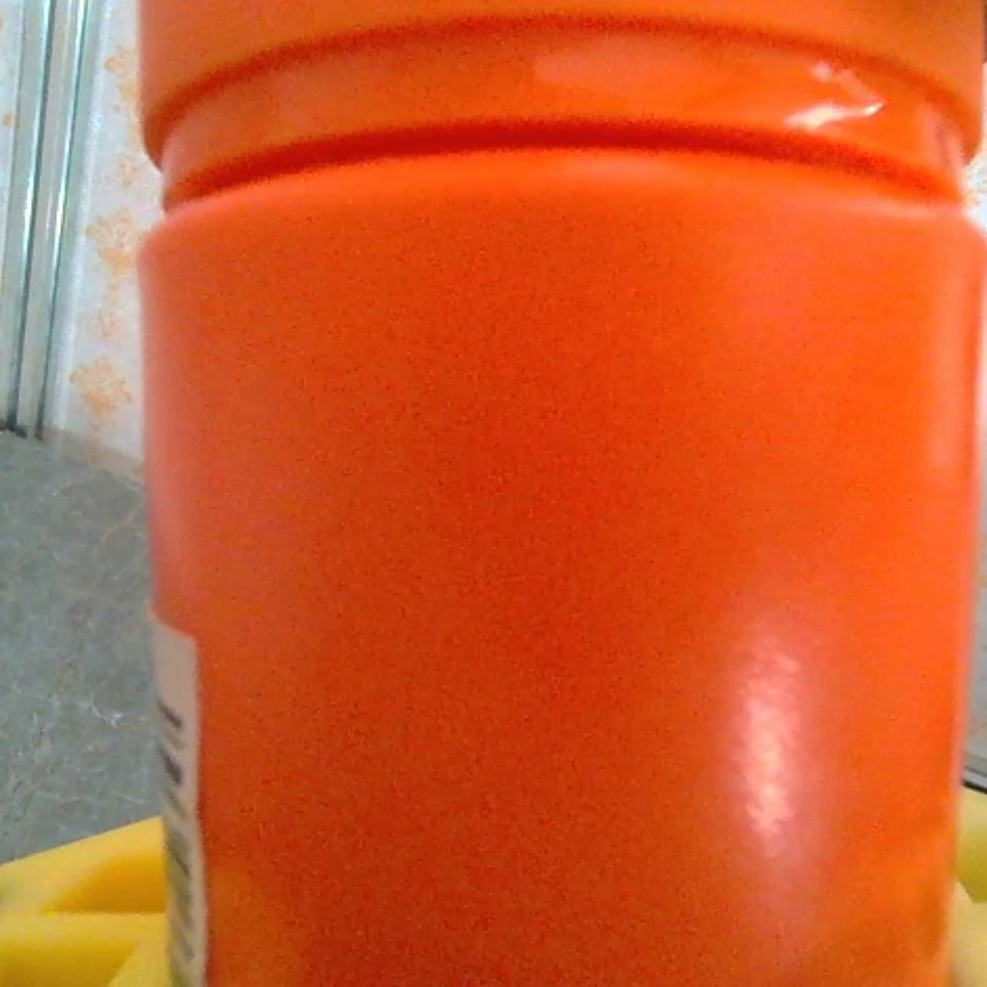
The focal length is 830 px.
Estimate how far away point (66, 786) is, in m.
0.380
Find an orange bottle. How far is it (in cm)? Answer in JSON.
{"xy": [566, 294], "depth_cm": 4.5}
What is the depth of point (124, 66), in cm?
59.5
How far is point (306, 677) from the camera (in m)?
0.049
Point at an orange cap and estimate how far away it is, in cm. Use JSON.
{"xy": [216, 32], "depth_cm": 4.9}
